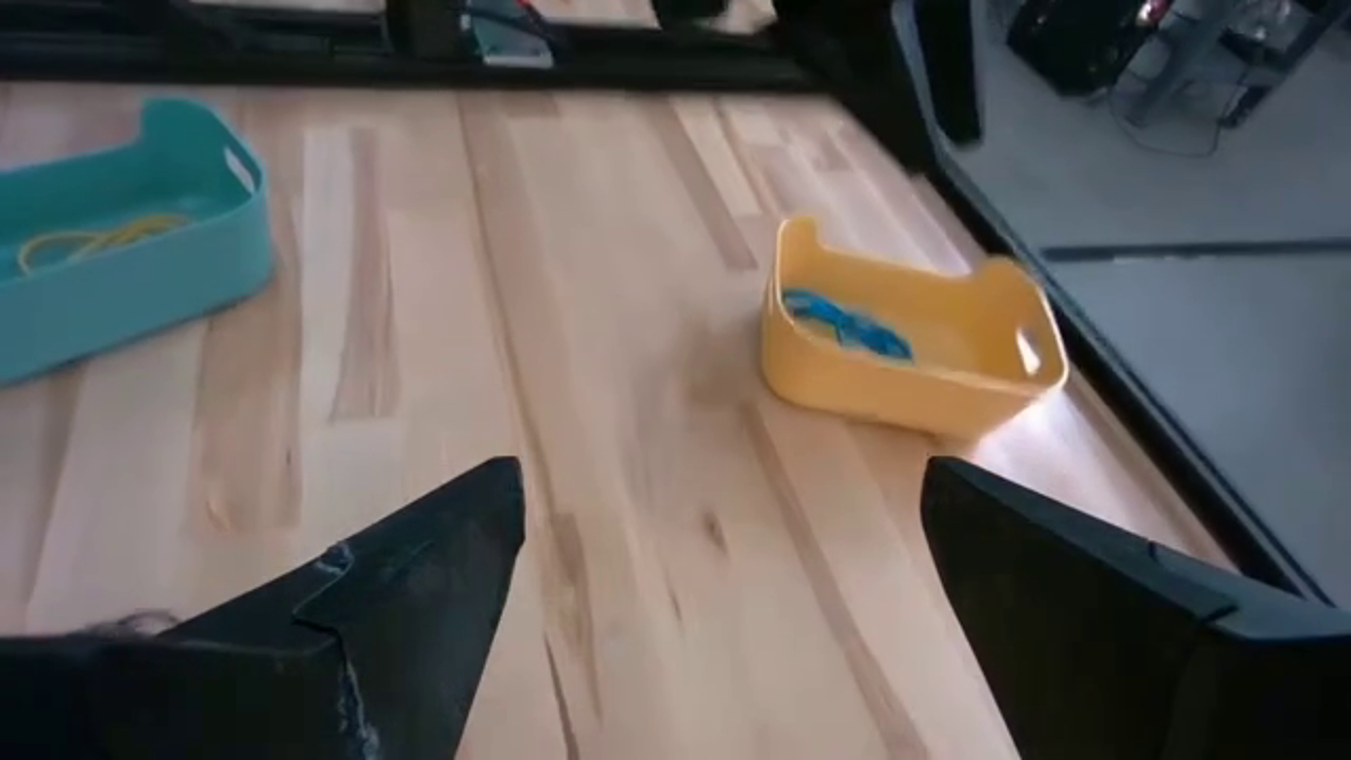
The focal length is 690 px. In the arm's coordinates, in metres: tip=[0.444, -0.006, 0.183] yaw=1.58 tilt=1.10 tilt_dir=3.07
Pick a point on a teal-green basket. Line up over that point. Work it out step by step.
Teal-green basket: at (201, 252)
Where the gripper would land: below the picture
Offset right in the picture ~ -0.202 m
Offset up in the picture ~ 0.183 m
Picture right, in the arm's axes = (cos(yaw), sin(yaw)) = (cos(1.58), sin(1.58)) = (-0.009, 1.000)
Picture up, in the arm's axes = (-sin(yaw), cos(yaw)) = (-1.000, -0.009)
Move = offset right * picture right + offset up * picture up = -0.202 * (-0.009, 1.000) + 0.183 * (-1.000, -0.009) = (-0.181, -0.204) m
Goal = tip + move = (0.444, -0.006) + (-0.181, -0.204) = (0.263, -0.210) m
Length of the move = sqrt((-0.181)**2 + (-0.204)**2) = 0.273 m
Lined up already (within 0.02 m)? 0.273 >= 0.02, so no
